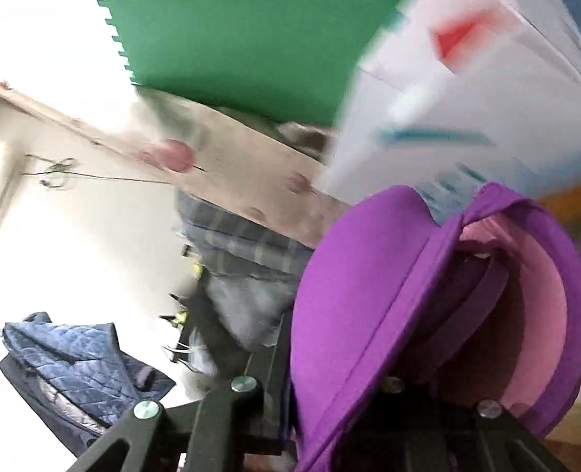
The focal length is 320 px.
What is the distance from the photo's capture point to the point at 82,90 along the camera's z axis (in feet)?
2.81

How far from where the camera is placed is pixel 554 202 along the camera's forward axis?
175mm

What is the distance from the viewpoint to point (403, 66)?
39.4 cm

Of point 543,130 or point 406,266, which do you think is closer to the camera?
point 406,266

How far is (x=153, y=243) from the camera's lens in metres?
1.62

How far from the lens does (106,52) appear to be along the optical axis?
704 millimetres

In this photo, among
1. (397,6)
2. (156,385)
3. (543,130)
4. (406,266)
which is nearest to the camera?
(406,266)

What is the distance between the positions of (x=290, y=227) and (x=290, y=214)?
0.128 ft

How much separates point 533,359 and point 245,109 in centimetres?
103.1

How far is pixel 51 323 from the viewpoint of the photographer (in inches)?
41.83

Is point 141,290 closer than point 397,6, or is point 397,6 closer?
point 397,6

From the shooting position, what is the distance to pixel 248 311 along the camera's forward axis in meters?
1.31

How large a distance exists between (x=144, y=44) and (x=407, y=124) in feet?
2.63

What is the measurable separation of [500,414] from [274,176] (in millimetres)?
877

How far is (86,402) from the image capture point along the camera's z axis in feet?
3.07

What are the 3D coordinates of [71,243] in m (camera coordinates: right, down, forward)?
(-1.244, 0.039, 1.500)

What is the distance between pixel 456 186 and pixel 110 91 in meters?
1.07

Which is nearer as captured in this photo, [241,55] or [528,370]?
[528,370]

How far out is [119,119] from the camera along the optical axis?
34.12 inches

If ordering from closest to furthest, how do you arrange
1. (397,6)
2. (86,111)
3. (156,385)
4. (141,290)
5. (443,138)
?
(443,138), (397,6), (86,111), (156,385), (141,290)

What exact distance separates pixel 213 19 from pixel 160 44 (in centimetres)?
19.3

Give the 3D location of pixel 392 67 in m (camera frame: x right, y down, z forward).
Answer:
(0.144, -0.249, 0.405)

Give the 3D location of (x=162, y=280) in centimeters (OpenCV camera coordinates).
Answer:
(-68.2, 23.2, 159.3)
